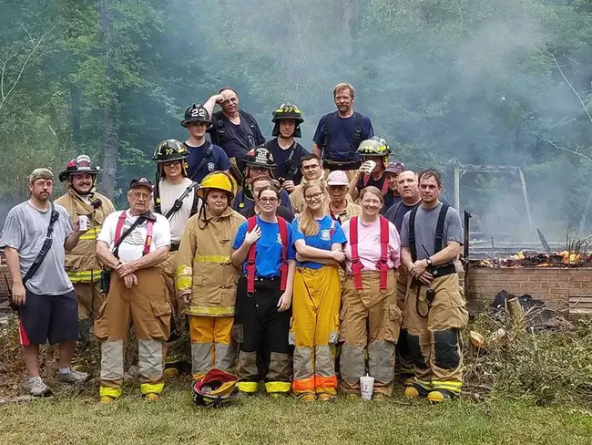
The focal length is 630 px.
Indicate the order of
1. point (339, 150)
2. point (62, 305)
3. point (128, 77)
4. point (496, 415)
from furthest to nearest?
point (128, 77)
point (339, 150)
point (62, 305)
point (496, 415)

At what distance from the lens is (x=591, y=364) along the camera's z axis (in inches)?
234

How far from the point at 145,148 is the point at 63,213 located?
18.2 meters

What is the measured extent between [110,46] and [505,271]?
61.9 feet

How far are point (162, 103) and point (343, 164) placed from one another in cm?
1698

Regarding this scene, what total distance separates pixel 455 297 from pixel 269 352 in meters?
1.78

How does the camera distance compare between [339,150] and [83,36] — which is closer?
[339,150]

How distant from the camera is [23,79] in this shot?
23391 millimetres

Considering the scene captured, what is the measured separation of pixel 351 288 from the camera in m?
5.74

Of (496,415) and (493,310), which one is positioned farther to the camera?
(493,310)

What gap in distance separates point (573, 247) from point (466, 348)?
15.4 feet

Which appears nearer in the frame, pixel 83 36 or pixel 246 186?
pixel 246 186

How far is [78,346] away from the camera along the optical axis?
7133 mm

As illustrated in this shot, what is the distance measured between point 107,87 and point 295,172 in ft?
56.4

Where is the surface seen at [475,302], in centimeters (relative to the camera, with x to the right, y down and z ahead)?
(247, 109, 870)

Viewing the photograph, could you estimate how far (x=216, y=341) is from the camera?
5816mm

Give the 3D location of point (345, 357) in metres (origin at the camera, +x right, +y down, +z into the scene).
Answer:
(0.45, 1.21, 5.72)

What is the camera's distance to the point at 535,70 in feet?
74.9

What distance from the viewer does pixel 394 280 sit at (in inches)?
227

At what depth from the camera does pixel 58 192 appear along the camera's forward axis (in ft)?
68.9

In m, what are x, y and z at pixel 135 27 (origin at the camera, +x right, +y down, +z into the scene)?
(-5.87, -7.10, 23.17)

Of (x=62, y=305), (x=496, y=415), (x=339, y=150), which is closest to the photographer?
(x=496, y=415)

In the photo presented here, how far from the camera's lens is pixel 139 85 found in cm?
2280
